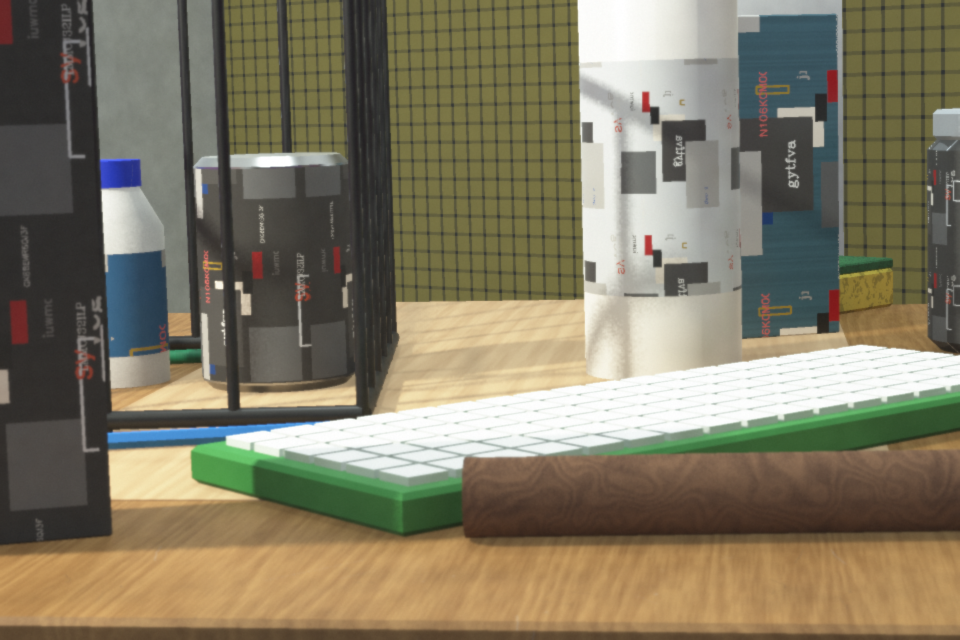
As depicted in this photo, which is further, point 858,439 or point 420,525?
point 858,439

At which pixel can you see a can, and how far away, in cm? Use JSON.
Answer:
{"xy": [278, 271], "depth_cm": 95.3}

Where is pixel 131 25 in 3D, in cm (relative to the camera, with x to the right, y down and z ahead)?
(-72.0, -60.8, 424.1)

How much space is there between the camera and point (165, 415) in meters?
0.85

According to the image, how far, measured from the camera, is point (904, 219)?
3432 millimetres

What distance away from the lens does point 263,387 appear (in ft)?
3.15

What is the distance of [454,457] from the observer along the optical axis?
68.6 centimetres

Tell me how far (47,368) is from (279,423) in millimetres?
217

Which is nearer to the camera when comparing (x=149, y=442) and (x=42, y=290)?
(x=42, y=290)

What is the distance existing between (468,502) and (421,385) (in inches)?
13.77

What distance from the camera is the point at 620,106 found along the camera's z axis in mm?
956

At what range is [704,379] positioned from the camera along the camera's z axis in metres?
0.85

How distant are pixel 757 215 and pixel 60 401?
1.798 ft

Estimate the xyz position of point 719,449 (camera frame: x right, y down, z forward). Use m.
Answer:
(0.084, 0.046, 0.723)

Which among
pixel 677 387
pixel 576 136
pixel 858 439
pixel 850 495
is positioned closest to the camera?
pixel 850 495

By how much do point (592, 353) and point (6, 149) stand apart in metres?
0.41

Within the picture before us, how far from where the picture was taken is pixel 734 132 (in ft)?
3.19

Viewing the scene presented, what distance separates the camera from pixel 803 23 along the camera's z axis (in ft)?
3.63
